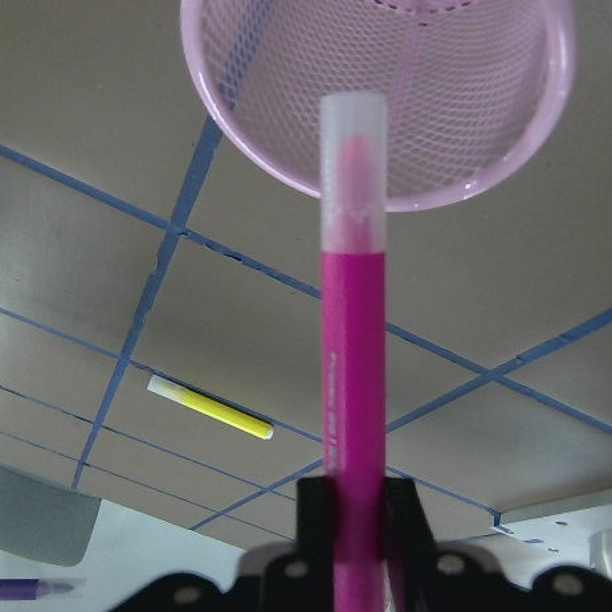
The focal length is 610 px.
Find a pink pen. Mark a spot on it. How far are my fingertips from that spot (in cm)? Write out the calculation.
Where the fingertips would meet: pixel (356, 520), depth ≈ 16.0 cm
Pink pen: pixel (353, 115), depth ≈ 13.5 cm
Ahead = object depth - fingertip depth = 13.5 - 16.0 = -2.5 cm
Right of the fingertips ≈ -0.3 cm
Down from the fingertips ≈ -9.8 cm
Straight-line distance = sqrt(ahead^2 + right^2 + down^2) = sqrt((-2.5)^2 + (-0.3)^2 + (-9.8)^2) = 10.1 cm
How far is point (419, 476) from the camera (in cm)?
62.5
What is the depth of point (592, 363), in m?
0.38
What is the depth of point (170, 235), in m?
0.38
